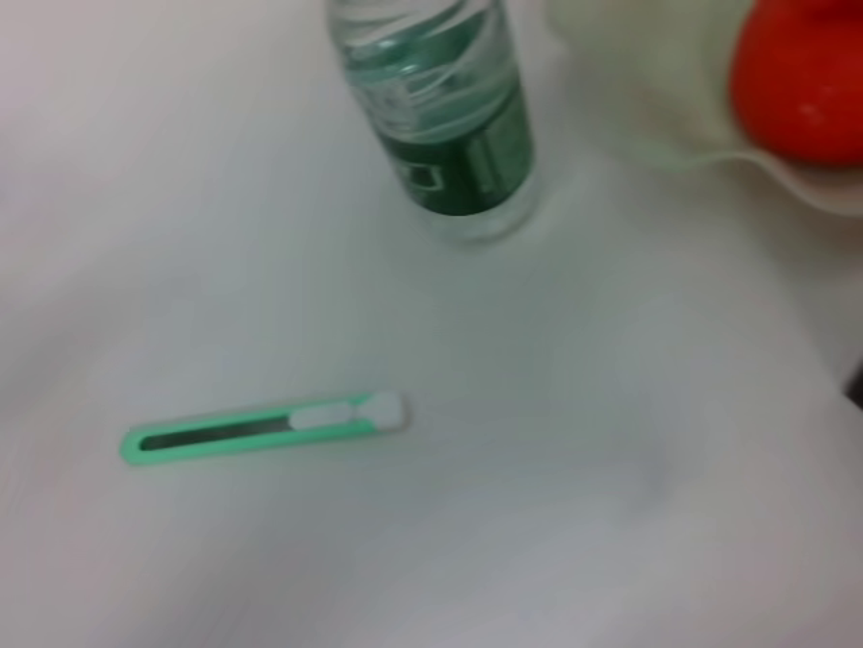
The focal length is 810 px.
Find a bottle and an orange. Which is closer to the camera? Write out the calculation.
Bottle: pixel (445, 108), depth ≈ 27.4 cm
Orange: pixel (804, 66), depth ≈ 30.2 cm
Depths: 27.4 < 30.2
Answer: bottle
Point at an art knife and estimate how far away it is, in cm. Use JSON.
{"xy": [263, 428], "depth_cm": 34.4}
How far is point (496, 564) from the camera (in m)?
0.308
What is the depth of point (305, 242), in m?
0.385
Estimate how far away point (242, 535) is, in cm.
33.7
